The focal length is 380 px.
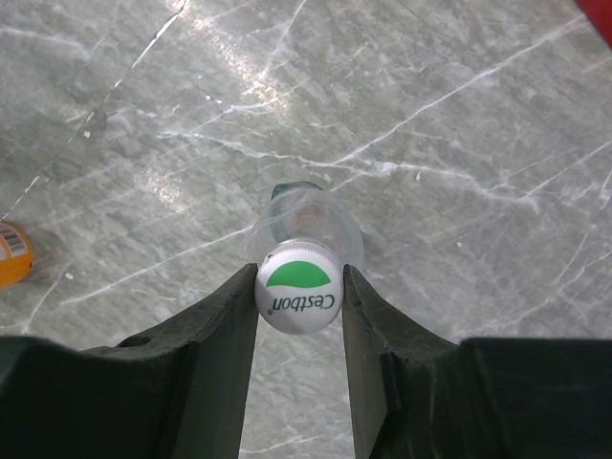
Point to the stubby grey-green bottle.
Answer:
[306,223]

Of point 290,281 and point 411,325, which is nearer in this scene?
point 411,325

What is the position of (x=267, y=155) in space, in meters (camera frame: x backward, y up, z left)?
(-0.351, 0.067, 0.043)

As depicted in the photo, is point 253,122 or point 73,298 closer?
point 253,122

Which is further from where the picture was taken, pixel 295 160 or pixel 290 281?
pixel 295 160

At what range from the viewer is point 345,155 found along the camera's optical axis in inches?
13.76

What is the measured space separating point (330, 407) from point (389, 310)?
0.340 metres

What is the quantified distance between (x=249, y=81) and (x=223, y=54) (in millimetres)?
33

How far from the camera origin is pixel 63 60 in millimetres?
343

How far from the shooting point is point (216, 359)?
8.3cm

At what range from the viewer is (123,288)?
1.236 feet

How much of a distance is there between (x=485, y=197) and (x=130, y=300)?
36.2cm

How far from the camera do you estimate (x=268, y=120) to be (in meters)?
0.346

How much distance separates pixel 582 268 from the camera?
1.185 feet

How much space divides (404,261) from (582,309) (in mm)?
185

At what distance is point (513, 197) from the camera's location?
0.352 m

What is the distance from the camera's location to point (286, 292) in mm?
135

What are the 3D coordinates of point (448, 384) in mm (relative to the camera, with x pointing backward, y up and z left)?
(-38, -16, -14)
